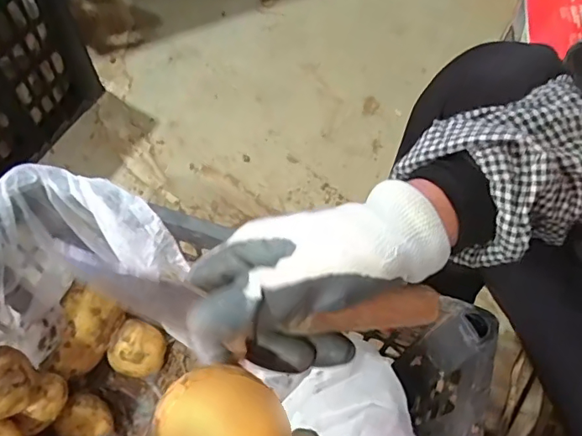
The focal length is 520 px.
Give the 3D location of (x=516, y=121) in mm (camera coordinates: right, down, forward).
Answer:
(129, -55, 294)

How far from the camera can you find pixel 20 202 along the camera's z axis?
1.683 feet

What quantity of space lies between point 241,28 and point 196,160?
0.996ft

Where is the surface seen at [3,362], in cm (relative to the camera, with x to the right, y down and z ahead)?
(-28.8, 14.5, 51.8)

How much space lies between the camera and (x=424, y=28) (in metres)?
1.054

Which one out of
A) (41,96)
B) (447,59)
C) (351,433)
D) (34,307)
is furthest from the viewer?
(447,59)

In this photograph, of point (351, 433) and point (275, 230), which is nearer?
point (275, 230)

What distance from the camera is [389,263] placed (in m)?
0.251

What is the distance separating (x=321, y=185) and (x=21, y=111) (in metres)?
0.490

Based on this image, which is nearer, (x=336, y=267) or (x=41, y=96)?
(x=336, y=267)

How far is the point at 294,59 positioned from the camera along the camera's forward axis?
3.259 ft

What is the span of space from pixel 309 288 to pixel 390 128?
0.776 meters

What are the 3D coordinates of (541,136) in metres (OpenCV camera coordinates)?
(0.140, -0.046, 0.288)

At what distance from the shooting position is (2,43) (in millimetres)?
700

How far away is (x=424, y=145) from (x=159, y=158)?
2.123 ft

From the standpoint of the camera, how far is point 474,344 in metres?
0.458

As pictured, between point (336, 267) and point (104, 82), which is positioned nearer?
point (336, 267)

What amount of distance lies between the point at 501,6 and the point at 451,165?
0.898 m

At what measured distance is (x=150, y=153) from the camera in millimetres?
875

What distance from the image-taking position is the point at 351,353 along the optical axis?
28.1 centimetres

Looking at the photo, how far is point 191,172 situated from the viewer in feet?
2.804

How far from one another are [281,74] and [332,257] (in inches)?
30.90

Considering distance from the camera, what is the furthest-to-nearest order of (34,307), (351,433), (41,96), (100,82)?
(100,82) > (41,96) > (34,307) > (351,433)
